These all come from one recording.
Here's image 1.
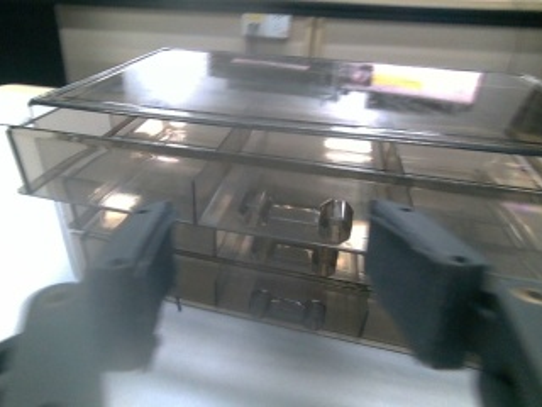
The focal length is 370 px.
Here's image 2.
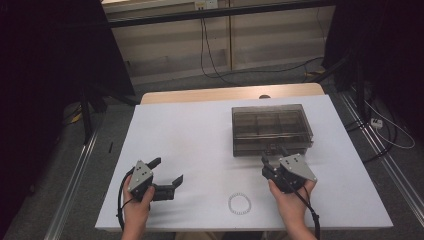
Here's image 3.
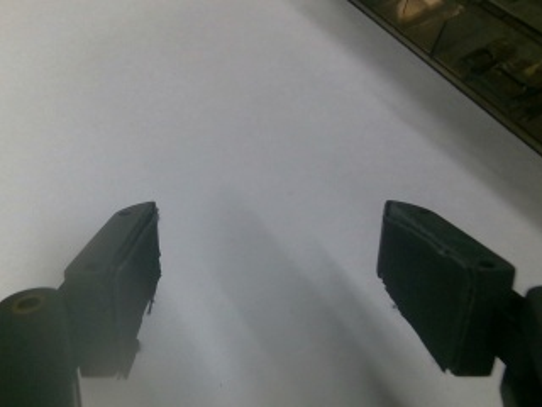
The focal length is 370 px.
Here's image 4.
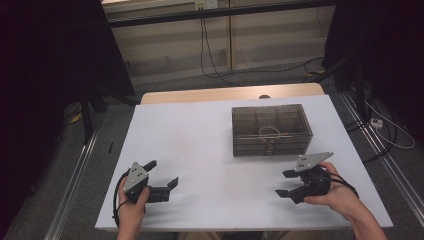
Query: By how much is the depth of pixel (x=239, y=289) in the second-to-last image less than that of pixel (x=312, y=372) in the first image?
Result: 3.5 centimetres
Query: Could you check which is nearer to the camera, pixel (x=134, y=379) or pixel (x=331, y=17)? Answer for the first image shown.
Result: pixel (x=134, y=379)
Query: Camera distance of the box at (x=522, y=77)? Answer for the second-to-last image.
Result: 14.1 centimetres
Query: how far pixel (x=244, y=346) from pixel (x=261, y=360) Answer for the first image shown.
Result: 1.0 centimetres
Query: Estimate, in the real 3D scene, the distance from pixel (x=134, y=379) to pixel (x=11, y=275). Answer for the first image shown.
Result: 10.5 centimetres
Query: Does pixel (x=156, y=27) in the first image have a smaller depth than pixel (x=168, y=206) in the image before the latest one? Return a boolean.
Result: false
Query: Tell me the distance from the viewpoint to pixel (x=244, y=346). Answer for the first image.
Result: 17.4 centimetres
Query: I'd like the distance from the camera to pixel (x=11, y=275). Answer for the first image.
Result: 19.7 centimetres
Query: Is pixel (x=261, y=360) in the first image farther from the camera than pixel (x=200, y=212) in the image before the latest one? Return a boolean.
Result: true
